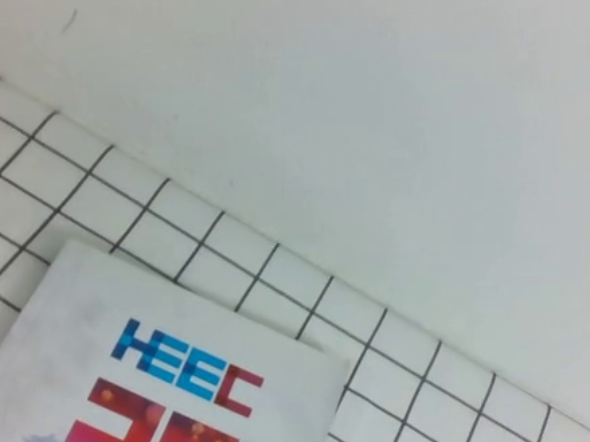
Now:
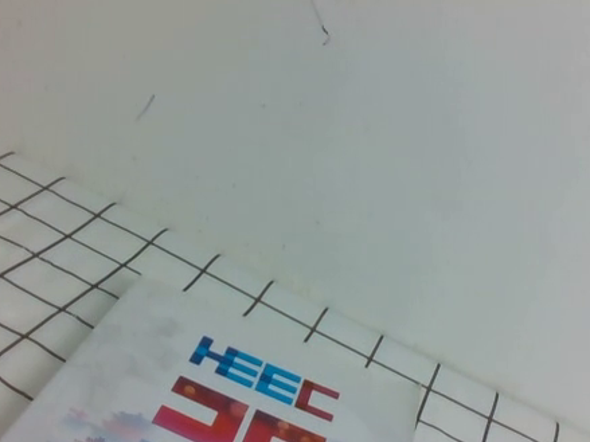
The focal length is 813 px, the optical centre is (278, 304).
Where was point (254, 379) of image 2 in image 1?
[177, 371]
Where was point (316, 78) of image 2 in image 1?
[253, 37]
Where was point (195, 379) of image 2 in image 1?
[114, 380]
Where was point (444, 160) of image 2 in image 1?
[393, 146]
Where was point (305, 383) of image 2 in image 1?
[230, 369]
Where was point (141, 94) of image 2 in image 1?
[65, 10]
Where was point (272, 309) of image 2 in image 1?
[215, 254]
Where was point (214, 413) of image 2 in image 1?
[129, 422]
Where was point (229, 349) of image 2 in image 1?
[155, 334]
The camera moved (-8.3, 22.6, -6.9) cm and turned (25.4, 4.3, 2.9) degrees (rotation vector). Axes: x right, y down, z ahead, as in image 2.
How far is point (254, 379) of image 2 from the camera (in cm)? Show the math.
In image 1: (177, 371)
Lens distortion: small
With the camera's turn undone = (177, 371) rotated by (-25.4, -4.3, -2.9) degrees = (107, 788)
Shift in y = 788 - 379 = 409 px
Pixels from centre = 788 - 304 = 484 px
Depth = (focal length * move down - pixels from centre * move ahead) / shift = (813 * 22.6 - 484 * (-6.9)) / 409 = (18373.8 - (-3339.6)) / 409 = 21713.4 / 409 = 53.1 cm
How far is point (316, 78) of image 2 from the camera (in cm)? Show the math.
In image 1: (253, 37)
Lens distortion: small
With the camera's turn undone = (253, 37) rotated by (-25.4, -4.3, -2.9) degrees = (189, 410)
Shift in y = 410 - 78 = 332 px
Pixels from centre = 410 - 304 = 106 px
Depth = (focal length * move down - pixels from centre * move ahead) / shift = (813 * 22.6 - 106 * (-6.9)) / 332 = (18373.8 - (-731.4)) / 332 = 19105.2 / 332 = 57.5 cm
